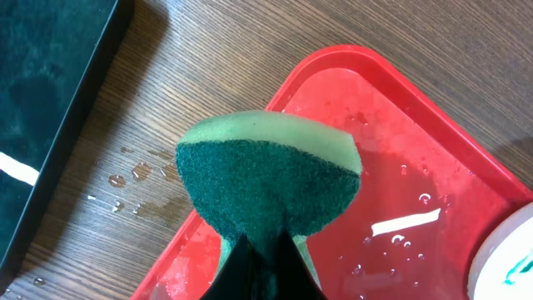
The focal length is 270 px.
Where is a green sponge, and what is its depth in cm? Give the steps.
Pixel: (269, 165)
Edges: (185, 187), (358, 189)
Apparent span = sqrt((358 - 185)^2 + (189 - 187)^2) = 173 px
Actual span: about 5.9 cm
Depth = focal length * actual span / apparent span = 270 * 5.9 / 173 = 9.2 cm
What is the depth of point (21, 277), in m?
0.21
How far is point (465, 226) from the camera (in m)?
0.25
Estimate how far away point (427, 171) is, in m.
0.23
